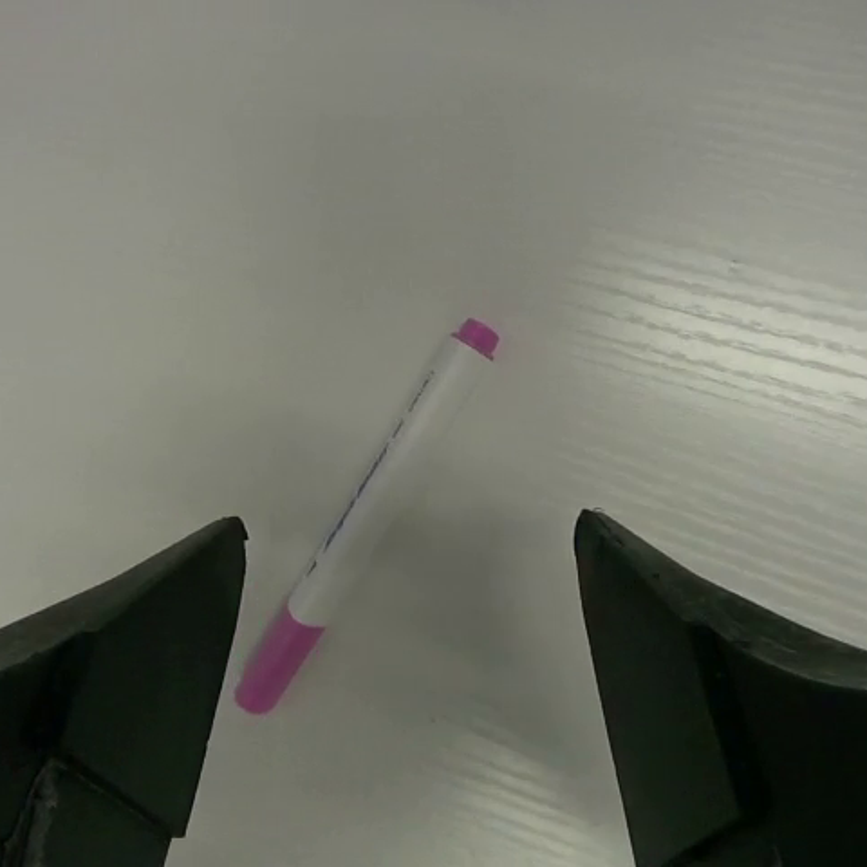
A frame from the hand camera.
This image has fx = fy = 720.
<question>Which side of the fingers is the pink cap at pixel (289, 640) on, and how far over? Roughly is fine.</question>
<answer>My estimate is 3 centimetres to the left.</answer>
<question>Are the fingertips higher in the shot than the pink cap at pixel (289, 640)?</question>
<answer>Yes.</answer>
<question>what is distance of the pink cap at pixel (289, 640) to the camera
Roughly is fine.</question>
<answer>Somewhere near 19 centimetres.</answer>
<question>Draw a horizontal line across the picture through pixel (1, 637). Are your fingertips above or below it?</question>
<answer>In the picture, the fingertips are above pixel (1, 637).</answer>
